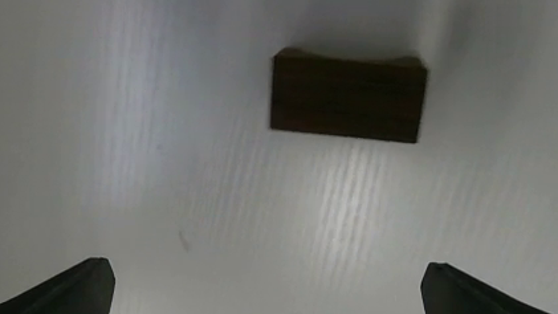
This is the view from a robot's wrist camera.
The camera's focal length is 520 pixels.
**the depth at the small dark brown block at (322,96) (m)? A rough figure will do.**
Estimated at 0.20 m.

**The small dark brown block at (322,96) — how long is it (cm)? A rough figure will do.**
About 6 cm, I think.

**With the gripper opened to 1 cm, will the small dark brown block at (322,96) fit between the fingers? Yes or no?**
No

